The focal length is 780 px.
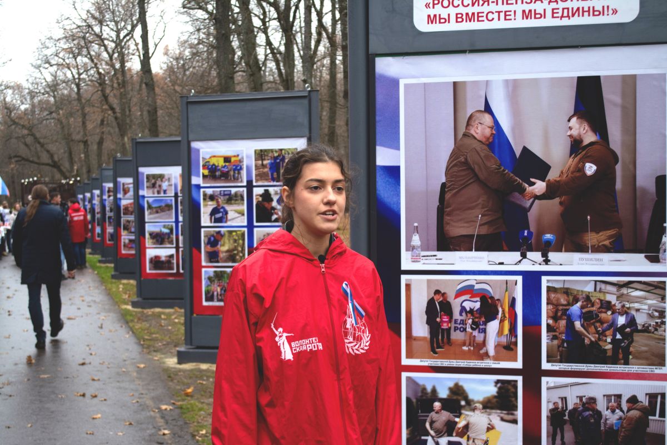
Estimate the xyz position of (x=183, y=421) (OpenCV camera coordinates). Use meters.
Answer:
(-1.30, 1.72, 6.76)

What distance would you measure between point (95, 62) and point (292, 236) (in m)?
32.4

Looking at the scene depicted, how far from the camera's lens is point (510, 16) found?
330 centimetres

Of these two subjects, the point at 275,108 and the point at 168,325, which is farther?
the point at 168,325

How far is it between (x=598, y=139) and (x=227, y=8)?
42.0 ft

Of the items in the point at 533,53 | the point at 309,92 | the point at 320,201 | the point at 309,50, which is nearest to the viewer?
the point at 320,201

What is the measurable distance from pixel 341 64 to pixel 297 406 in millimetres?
23449

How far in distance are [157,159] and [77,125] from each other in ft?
124

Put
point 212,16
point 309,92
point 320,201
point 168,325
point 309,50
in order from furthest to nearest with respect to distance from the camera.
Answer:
point 309,50 → point 212,16 → point 168,325 → point 309,92 → point 320,201

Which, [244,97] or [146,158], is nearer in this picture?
[244,97]

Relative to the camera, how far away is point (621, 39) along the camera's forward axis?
128 inches

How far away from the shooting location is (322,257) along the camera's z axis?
277 centimetres

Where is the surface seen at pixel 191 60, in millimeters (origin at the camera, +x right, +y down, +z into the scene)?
(-4266, -4851, 23484)

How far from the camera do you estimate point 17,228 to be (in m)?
10.7

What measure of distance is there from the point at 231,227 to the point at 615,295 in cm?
645

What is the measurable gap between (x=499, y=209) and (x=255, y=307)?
1295 millimetres

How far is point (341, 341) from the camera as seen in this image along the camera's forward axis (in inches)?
104

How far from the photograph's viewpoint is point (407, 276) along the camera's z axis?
11.2 feet

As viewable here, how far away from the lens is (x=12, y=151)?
5638 centimetres

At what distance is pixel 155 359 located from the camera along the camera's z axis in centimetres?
979

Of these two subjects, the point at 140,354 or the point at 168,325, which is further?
the point at 168,325

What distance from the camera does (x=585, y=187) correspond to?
3.27m

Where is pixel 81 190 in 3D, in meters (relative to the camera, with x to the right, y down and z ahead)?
(-12.46, -1.58, 38.66)
